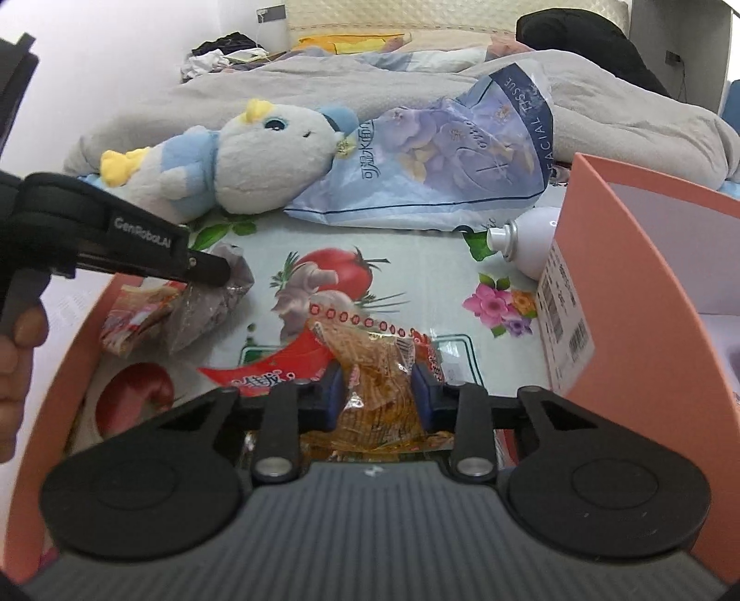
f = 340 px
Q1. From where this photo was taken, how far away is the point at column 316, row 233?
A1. About 297mm

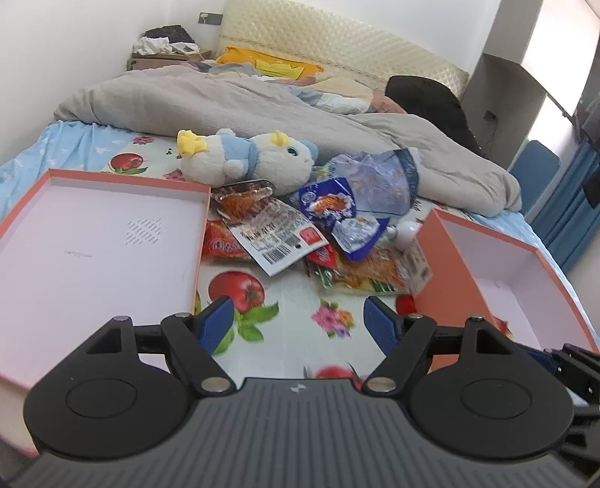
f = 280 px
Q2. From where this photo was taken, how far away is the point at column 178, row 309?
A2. About 280mm

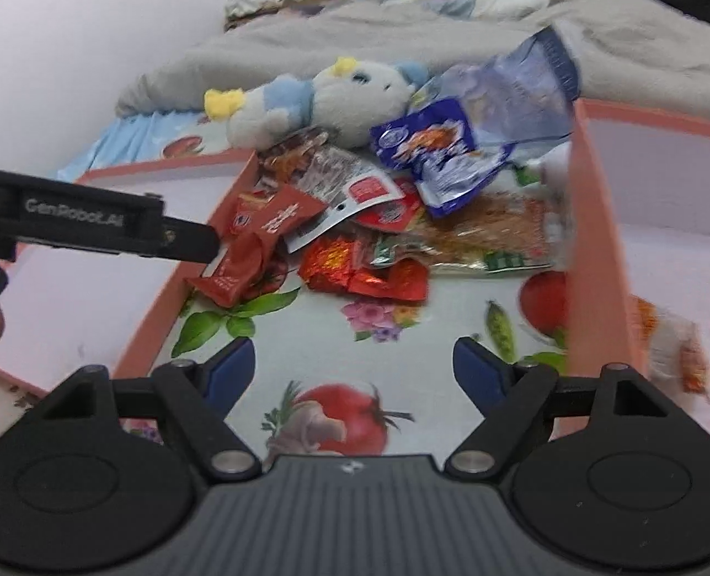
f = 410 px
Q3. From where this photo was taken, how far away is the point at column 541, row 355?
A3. About 255mm

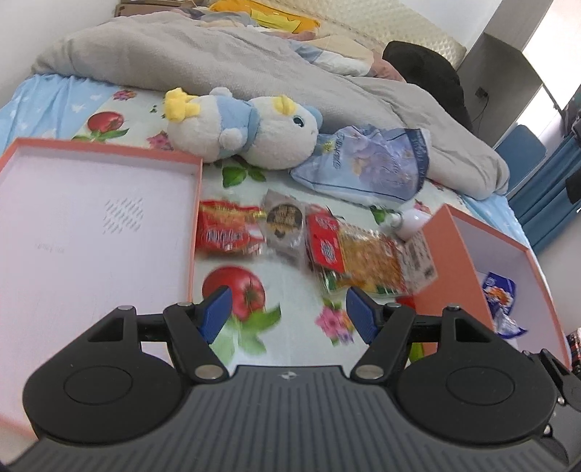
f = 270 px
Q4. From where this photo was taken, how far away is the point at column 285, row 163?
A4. About 385mm

